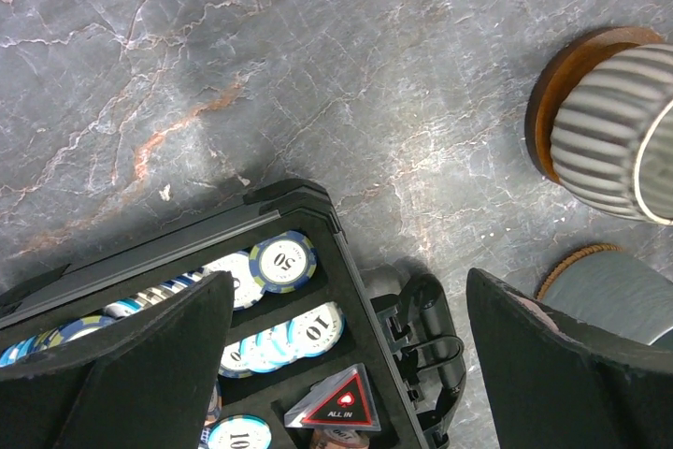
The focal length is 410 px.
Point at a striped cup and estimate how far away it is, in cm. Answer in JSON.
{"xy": [647, 130], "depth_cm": 19.8}
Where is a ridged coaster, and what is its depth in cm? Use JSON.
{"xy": [562, 266], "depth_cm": 32.8}
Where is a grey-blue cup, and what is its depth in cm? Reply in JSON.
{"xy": [637, 303], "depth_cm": 27.0}
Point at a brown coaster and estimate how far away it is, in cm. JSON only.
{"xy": [550, 94], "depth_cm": 25.8}
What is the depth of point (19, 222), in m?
0.236
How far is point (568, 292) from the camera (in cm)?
30.9
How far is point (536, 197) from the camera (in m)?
0.303
